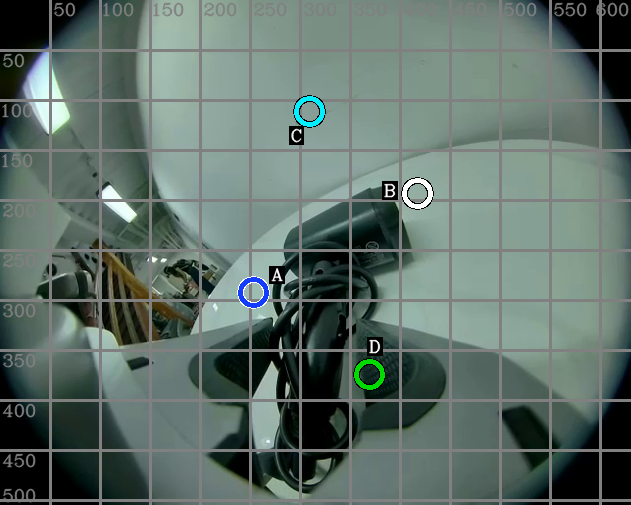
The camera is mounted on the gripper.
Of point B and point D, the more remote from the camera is point B.
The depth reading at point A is 0.29 meters.
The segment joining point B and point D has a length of 0.23 meters.
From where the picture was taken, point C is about 0.30 meters away.
